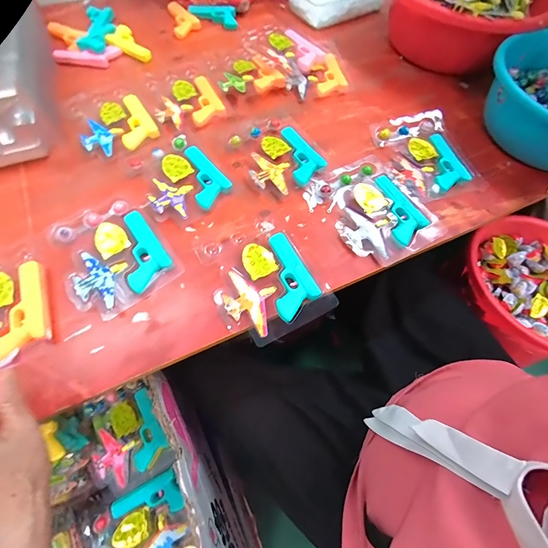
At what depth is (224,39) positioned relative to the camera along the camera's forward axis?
2.159 feet

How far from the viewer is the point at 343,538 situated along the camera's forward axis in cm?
37.5

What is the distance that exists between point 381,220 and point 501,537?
1.162ft

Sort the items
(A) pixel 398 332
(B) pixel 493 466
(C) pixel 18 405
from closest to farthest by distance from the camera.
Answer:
(B) pixel 493 466 → (C) pixel 18 405 → (A) pixel 398 332

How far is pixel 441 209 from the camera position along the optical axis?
0.476 metres

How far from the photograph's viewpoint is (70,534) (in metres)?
0.500

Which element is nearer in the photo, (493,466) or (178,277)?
(493,466)

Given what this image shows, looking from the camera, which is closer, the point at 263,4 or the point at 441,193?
the point at 441,193

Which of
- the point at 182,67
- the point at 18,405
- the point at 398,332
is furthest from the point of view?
the point at 182,67

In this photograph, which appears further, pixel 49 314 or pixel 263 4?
pixel 263 4

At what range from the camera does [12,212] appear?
454 mm

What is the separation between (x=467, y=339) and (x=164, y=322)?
46.0cm

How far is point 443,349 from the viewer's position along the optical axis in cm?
46.7

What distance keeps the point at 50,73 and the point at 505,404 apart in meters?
0.850

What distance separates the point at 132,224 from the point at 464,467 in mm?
452

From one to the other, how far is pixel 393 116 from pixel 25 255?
2.077ft

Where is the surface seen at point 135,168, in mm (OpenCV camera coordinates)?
(-218, -166, 478)

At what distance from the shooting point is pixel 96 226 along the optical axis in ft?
1.400

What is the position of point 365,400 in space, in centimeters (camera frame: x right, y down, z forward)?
(13.4, 18.6, 44.5)

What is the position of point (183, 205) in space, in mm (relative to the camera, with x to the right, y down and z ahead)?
(-132, -100, 446)

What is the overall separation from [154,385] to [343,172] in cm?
45.1

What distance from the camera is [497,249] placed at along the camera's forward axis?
729mm

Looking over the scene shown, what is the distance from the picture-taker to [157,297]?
1.308 feet
